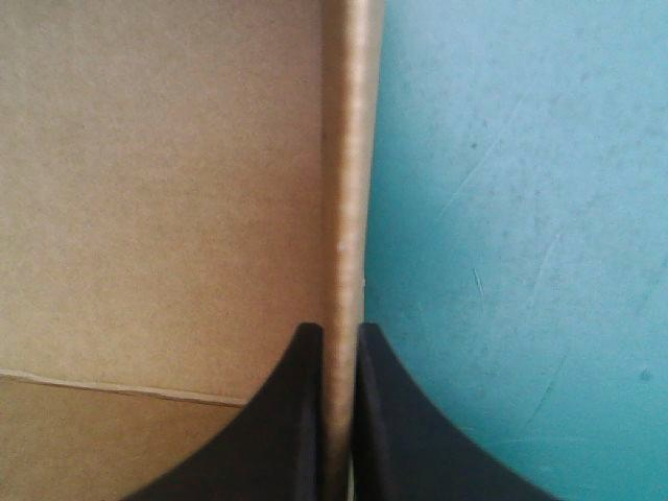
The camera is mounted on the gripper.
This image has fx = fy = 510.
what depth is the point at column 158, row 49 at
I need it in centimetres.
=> About 18.2 centimetres.
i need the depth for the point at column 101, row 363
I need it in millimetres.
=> About 207 millimetres.
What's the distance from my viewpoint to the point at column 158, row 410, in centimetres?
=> About 20.2 centimetres.
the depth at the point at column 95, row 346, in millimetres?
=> About 206 millimetres.
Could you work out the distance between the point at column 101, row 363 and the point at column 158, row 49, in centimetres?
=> About 12.4 centimetres.
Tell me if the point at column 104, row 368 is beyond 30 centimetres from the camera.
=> No.
